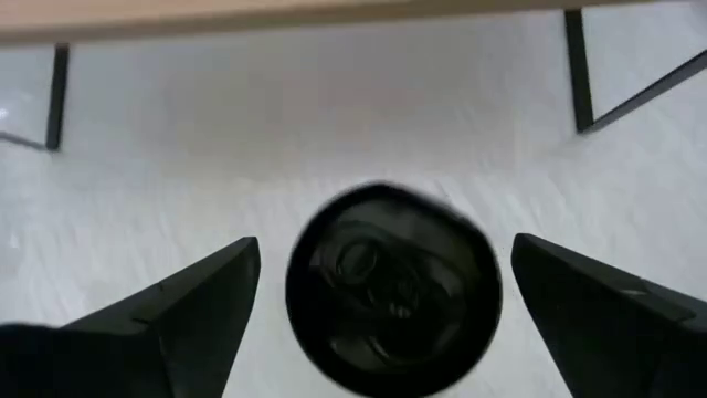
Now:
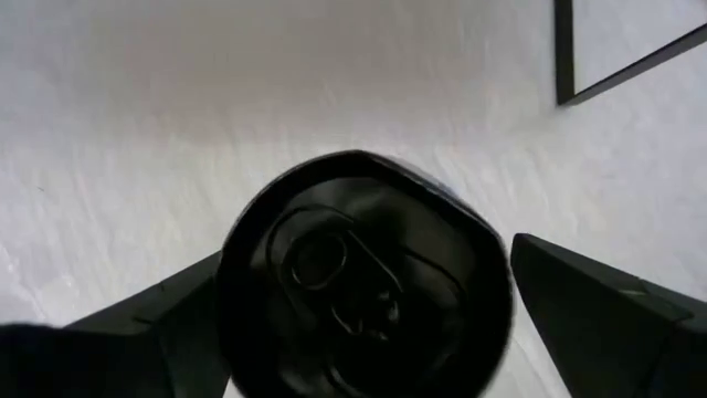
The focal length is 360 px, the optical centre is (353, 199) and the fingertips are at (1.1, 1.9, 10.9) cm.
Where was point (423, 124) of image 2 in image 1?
[457, 156]
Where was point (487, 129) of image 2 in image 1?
[516, 159]
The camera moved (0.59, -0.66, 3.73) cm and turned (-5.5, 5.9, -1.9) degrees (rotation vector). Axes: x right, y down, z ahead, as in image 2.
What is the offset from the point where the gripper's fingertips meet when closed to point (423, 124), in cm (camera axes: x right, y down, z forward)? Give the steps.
Same point in image 1: (457, 156)
Lens distortion: small
Without the rotation = (457, 156) rotated by (5.5, -5.9, 1.9) degrees = (421, 125)
Parallax in x = 421 − 423 = -2 px, too small to triangulate
Estimated depth ≈ 22.7 cm
Right of the camera = (x − centre x) × depth ÷ focal length = (423 − 353) × 22.7 ÷ 360 = 4.4 cm
Down from the camera = (y − centre y) × depth ÷ focal length = (124 − 199) × 22.7 ÷ 360 = -4.7 cm
From the fingertips = (right, down, depth) − fingertips = (4.4, -4.7, 22.7) − (1.1, 1.9, 10.9) = (3.3, -6.6, 11.8) cm
Between the fingers? no
